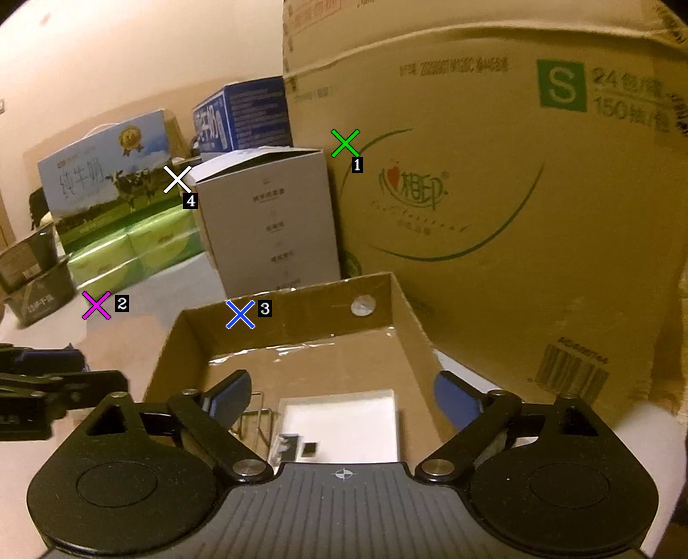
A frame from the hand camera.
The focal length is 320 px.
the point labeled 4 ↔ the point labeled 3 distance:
411 millimetres
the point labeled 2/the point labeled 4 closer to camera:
The point labeled 2
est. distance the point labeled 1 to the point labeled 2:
508 millimetres
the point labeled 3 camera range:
298 millimetres
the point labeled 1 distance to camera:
276 millimetres
